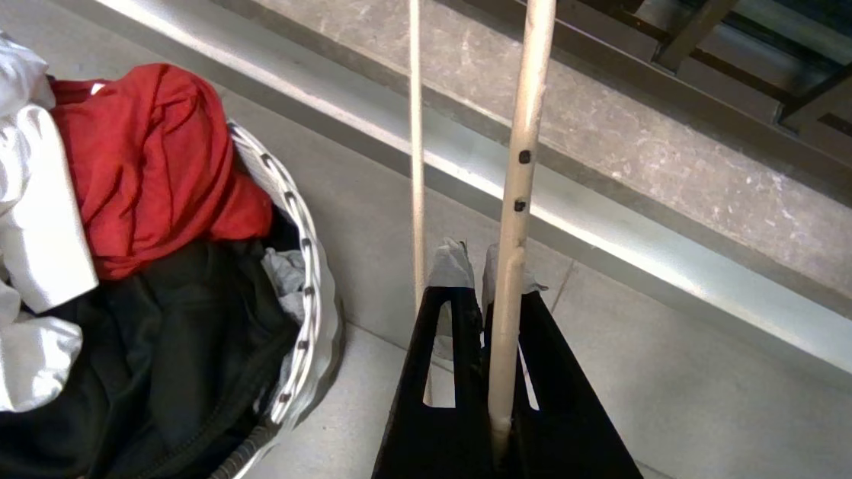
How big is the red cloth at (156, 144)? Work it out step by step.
True size: about 12.5 cm
Endpoints: (135, 68), (185, 244)
Size in the image = sqrt((185 - 135)^2 + (244 - 68)^2) = 183 px
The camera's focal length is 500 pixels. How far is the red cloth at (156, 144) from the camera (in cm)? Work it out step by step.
Distance from the camera = focal length * true size / size in the image = 500 * 12.5 / 183 = 34.2 cm
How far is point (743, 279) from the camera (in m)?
0.568
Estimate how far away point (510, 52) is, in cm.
48.1
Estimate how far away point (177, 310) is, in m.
0.352
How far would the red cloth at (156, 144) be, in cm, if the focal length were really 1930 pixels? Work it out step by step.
Distance from the camera = focal length * true size / size in the image = 1930 * 12.5 / 183 = 131.8 cm
